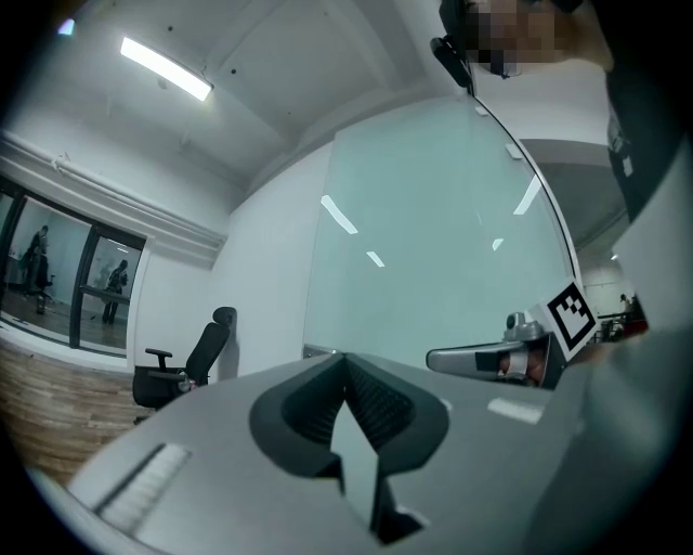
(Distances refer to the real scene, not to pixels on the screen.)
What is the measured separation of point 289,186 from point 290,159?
0.82 meters

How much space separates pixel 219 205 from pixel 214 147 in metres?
0.84

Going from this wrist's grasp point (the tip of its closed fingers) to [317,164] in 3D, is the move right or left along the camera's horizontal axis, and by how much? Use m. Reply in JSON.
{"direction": "left", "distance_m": 0.217}

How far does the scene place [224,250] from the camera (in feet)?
5.57

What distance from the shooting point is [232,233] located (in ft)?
5.54

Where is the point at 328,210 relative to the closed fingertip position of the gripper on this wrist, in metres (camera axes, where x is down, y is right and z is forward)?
(-0.351, -0.090, 0.609)

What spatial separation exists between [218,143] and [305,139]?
1.26 meters

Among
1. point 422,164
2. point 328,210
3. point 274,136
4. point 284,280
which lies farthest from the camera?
point 274,136

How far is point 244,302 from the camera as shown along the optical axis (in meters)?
1.12

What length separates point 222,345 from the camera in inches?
36.65

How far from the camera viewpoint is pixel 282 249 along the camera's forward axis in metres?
0.99

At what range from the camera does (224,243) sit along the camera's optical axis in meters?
1.78

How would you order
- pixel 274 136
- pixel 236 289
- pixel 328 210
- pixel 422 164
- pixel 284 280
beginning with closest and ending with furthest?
pixel 422 164 → pixel 328 210 → pixel 284 280 → pixel 236 289 → pixel 274 136

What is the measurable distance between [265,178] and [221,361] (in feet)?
7.23

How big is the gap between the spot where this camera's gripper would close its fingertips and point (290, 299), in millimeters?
797

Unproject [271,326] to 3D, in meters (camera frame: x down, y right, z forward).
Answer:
(0.302, -0.443, 0.889)

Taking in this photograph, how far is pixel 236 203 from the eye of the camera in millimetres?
2112

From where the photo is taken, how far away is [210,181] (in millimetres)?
1735

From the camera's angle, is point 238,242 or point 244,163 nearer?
point 238,242

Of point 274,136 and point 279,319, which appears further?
point 274,136

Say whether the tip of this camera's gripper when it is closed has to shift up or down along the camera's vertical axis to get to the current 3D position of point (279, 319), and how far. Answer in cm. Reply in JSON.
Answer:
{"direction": "down", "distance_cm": 19.0}

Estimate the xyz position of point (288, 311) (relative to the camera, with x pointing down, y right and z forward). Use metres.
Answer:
(0.192, -0.309, 0.832)

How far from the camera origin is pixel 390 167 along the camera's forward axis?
0.59 m

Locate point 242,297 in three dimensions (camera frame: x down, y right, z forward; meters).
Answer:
(0.175, -0.828, 1.163)

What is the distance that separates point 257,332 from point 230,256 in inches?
41.50

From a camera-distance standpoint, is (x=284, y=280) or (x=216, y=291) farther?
(x=216, y=291)

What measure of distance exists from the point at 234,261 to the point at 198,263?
35.58 inches
